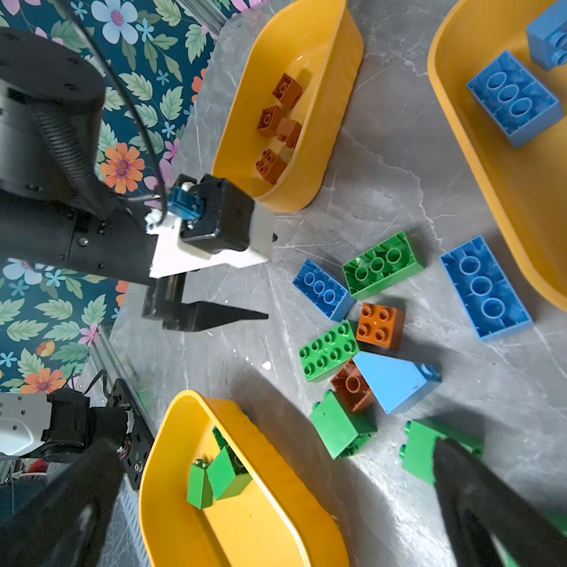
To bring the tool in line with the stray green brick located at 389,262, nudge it right.
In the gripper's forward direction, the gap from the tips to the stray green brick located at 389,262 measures 18.7 centimeters.
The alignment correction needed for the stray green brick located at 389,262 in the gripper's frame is 10.5 centimeters to the right and 2.9 centimeters down.
